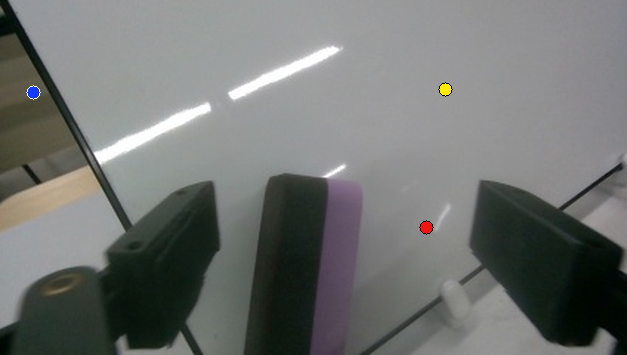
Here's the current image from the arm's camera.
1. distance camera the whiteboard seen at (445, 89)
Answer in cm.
17.9 cm
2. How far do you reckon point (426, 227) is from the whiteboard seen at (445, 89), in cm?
7.8 cm
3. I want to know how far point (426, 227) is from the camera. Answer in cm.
17.2 cm
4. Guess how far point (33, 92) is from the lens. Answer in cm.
107.9 cm
